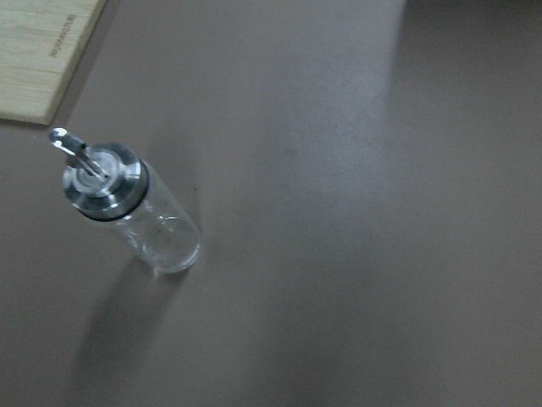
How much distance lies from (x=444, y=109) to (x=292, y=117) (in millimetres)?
175

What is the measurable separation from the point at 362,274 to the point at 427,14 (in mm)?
351

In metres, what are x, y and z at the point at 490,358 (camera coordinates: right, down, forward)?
(0.200, 0.143, 0.357)

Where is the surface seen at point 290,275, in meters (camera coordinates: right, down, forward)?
(0.018, 0.073, 0.391)

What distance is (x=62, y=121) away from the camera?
46.7cm

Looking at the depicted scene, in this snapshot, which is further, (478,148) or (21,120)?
(21,120)

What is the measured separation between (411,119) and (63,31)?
44.4cm

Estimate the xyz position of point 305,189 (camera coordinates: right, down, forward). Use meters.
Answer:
(0.036, -0.014, 0.423)

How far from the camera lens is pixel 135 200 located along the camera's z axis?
0.268 m

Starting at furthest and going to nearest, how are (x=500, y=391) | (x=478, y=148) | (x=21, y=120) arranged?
1. (x=21, y=120)
2. (x=478, y=148)
3. (x=500, y=391)

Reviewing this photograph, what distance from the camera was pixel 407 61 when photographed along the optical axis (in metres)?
0.477

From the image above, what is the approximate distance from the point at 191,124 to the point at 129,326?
230 millimetres

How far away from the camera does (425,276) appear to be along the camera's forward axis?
1.265 feet

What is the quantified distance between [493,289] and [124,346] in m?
0.359

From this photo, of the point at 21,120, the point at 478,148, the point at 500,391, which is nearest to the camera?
the point at 500,391

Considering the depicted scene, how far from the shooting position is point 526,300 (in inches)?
14.72

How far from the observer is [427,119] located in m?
0.448

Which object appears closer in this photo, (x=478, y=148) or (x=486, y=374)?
(x=486, y=374)

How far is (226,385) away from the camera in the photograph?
35.8cm

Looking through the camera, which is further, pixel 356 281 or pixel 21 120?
pixel 21 120

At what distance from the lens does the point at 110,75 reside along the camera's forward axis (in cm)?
48.8

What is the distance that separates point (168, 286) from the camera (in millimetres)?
392

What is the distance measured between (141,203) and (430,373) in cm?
29.3
